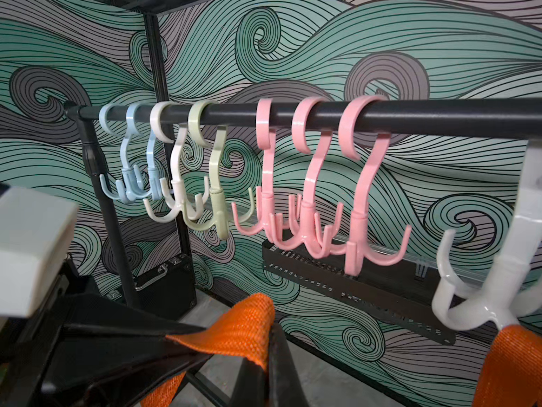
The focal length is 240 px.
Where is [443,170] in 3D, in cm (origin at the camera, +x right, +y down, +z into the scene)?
(34.2, -6.0, 48.2)

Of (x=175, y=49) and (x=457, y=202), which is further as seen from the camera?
(x=175, y=49)

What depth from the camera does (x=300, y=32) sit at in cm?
53.5

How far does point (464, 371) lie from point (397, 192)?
0.428 metres

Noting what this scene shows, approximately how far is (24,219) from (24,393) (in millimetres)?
70

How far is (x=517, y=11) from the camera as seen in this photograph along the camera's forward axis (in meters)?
0.376

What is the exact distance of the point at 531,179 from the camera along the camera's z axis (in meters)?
0.131

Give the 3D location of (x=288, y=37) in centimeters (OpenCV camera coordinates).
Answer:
(4.0, -36.1, 55.2)

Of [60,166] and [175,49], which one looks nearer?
[60,166]

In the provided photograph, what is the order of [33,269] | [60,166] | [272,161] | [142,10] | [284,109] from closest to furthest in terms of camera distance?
[33,269] < [284,109] < [272,161] < [60,166] < [142,10]

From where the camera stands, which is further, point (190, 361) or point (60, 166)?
point (60, 166)

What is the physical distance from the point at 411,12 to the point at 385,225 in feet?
1.298

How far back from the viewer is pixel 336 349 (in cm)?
75.5

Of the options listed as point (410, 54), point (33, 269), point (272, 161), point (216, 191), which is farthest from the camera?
point (410, 54)

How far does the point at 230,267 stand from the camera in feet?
3.025

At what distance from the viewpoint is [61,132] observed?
59.6 centimetres

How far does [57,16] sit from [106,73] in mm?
140

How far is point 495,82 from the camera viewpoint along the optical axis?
0.409m

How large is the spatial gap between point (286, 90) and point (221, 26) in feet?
0.833

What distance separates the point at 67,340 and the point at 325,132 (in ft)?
0.636

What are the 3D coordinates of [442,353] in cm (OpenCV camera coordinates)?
(41.3, 33.8, 58.9)

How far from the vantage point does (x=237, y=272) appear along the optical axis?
90.7 centimetres

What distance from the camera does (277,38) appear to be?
56.5 centimetres
